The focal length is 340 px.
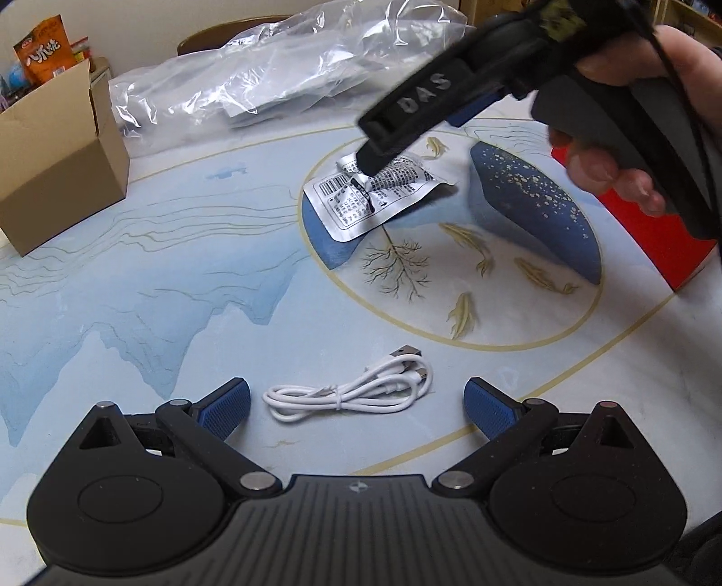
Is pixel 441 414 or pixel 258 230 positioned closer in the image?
pixel 441 414

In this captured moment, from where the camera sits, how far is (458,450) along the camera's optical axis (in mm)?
144

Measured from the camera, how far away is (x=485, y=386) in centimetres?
13.0

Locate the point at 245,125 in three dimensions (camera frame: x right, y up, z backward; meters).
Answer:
(-0.117, 0.183, -0.302)

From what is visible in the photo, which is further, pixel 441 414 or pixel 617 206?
pixel 617 206

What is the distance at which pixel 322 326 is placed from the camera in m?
0.180

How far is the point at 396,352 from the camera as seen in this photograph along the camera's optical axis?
6.54 inches

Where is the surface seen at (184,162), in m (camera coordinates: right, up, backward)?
(-0.168, 0.136, -0.277)

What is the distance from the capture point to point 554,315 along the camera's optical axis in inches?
7.45

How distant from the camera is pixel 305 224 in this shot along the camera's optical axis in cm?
22.5

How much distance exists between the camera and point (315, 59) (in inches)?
11.17

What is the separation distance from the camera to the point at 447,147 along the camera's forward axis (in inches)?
11.71

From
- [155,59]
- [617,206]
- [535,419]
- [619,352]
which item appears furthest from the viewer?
[155,59]

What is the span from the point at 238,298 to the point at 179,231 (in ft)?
0.280

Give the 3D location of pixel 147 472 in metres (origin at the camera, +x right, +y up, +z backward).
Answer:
(-0.044, -0.035, -0.054)

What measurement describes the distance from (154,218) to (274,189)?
0.101 metres

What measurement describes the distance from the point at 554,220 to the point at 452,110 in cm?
18.7

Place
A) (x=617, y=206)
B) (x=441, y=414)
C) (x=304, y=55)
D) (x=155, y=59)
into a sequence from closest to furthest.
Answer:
(x=441, y=414) < (x=617, y=206) < (x=304, y=55) < (x=155, y=59)

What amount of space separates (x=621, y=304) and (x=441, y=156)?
202 millimetres

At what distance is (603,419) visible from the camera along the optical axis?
0.236ft

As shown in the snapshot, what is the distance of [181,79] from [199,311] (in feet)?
0.941

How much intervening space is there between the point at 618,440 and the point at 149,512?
110mm
